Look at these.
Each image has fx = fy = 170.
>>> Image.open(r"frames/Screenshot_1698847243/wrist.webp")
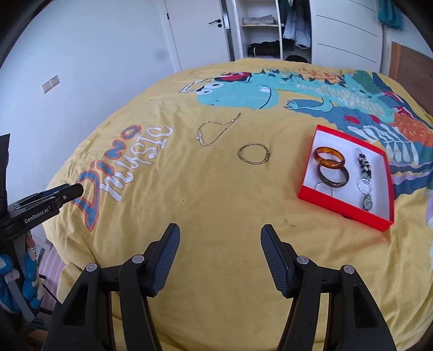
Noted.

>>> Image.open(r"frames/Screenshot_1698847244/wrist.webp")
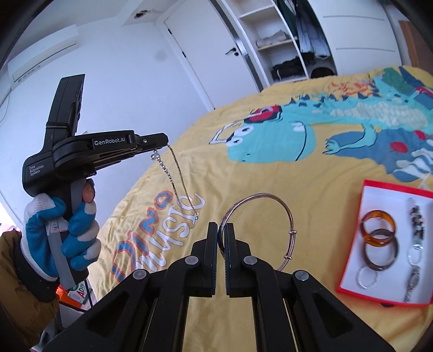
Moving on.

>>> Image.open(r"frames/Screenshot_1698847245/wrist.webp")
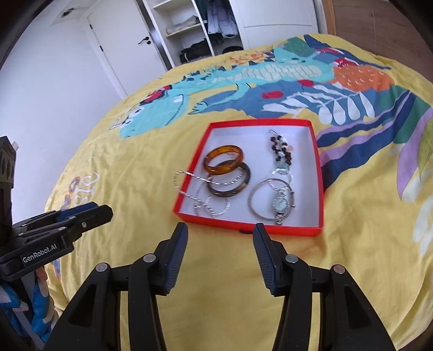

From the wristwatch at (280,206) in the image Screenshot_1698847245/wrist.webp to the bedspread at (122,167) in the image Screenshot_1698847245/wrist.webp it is 414mm.
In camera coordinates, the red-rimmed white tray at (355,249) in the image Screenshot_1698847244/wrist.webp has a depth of 189mm.
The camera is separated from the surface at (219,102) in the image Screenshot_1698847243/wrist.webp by 551mm.
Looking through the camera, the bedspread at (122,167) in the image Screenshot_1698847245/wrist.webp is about 411mm away.
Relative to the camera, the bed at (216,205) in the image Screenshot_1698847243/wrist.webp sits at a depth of 287mm.
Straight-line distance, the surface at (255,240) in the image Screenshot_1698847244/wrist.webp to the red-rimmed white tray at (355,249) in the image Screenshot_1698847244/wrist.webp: 191mm.
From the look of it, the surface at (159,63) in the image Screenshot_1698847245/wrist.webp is 1486mm from the camera.
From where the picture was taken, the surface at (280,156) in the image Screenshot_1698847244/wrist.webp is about 446mm away.
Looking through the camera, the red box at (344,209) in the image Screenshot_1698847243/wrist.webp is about 213mm away.
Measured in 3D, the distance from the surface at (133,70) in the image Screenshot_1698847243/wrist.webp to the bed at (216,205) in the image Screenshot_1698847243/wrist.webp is 1985mm.
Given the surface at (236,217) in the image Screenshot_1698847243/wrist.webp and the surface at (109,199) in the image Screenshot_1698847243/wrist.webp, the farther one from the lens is the surface at (109,199) in the image Screenshot_1698847243/wrist.webp.
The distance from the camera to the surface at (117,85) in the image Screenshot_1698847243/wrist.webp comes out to 1344mm.
